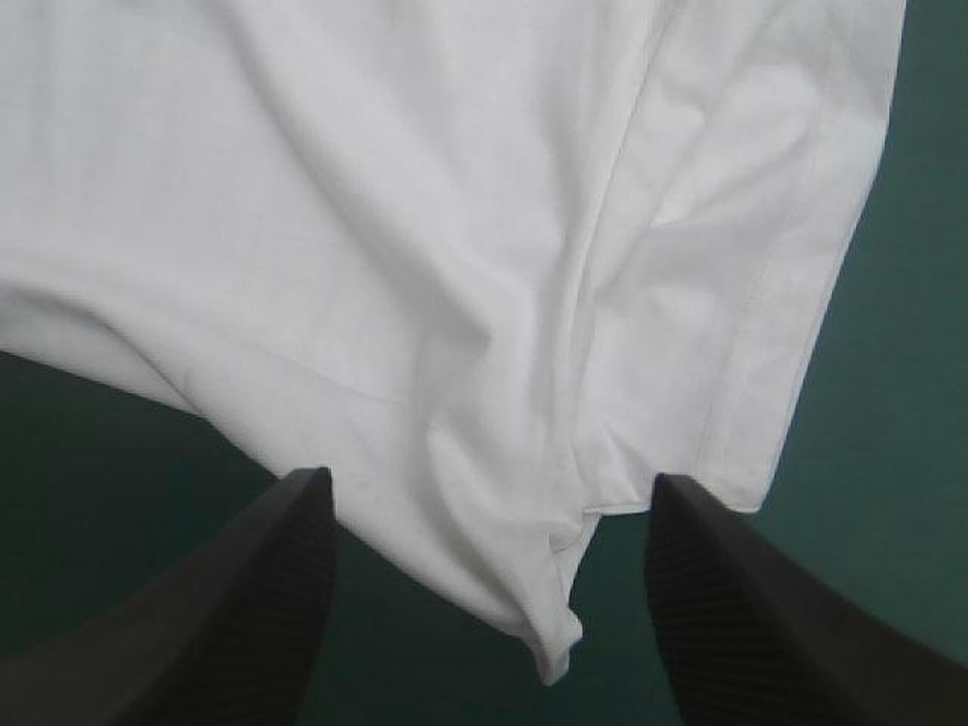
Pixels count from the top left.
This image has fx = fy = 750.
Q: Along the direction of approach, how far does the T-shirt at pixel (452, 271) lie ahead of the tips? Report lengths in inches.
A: 5.8 in
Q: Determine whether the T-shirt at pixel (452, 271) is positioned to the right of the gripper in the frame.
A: no
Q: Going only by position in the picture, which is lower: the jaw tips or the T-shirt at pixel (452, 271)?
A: the jaw tips
